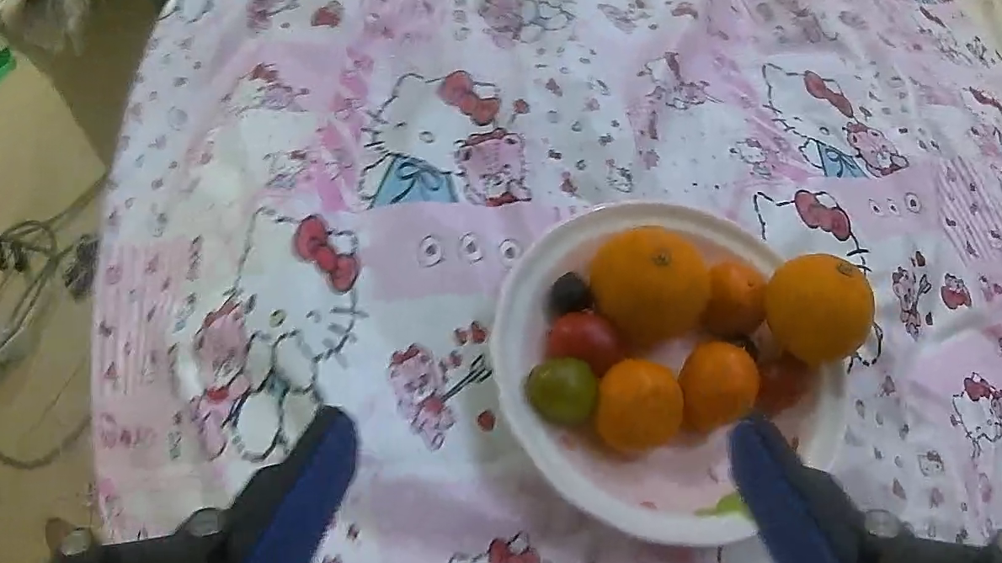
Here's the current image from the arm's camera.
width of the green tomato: 1.3 in.
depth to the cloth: 13.8 in.
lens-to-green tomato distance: 9.0 in.
